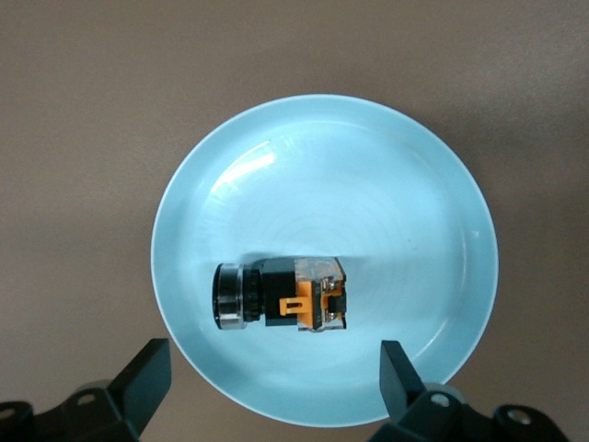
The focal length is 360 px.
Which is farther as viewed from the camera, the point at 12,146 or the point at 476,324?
the point at 12,146

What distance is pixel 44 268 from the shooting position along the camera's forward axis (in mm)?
231

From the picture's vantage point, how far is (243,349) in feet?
0.73

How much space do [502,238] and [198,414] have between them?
223 mm

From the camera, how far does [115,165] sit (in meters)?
0.21

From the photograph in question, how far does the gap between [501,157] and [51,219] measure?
10.61 inches

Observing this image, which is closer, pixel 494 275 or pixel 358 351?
pixel 494 275

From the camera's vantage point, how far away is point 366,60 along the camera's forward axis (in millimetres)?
187

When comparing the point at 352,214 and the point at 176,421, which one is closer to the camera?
the point at 352,214

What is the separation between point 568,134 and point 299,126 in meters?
0.14

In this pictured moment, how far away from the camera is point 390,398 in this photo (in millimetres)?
133

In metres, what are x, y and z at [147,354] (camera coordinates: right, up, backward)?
(-0.056, -0.049, -0.134)

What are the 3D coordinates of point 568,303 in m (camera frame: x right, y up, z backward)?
(0.154, -0.045, -0.201)

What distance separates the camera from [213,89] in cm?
19.9

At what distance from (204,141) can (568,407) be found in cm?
26.1

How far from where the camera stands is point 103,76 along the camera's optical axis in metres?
0.20

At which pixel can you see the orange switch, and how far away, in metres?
[281,295], 0.177 metres

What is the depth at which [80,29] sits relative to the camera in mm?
199
